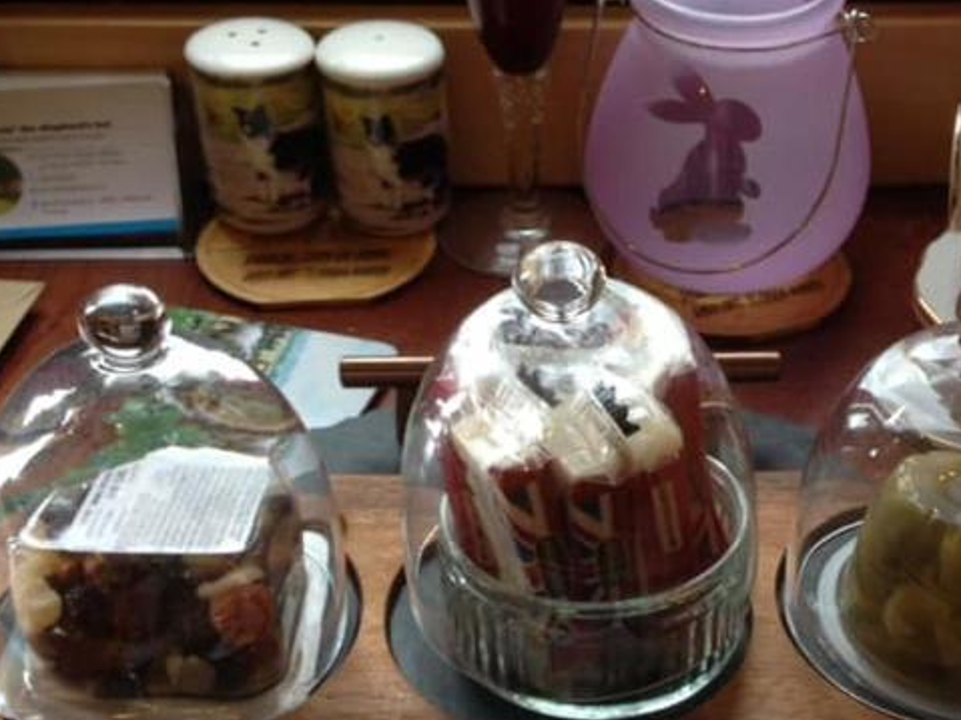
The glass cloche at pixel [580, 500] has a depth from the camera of 65.3 cm.
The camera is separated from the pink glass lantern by 85.2 cm.
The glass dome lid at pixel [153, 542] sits 67.3 cm from the camera.
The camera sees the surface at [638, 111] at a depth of 85.9 cm.
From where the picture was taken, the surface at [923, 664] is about 69.7 cm away.
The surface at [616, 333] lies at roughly 68.6 cm from the camera.
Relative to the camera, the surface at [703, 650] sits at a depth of 69.5 cm.
